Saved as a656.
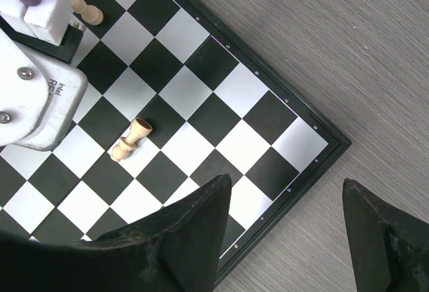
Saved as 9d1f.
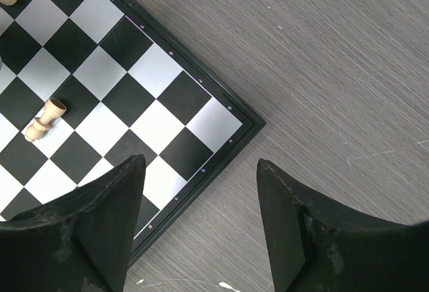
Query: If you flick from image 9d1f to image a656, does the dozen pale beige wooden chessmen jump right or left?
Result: right
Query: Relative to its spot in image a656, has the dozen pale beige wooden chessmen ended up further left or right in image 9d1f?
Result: left
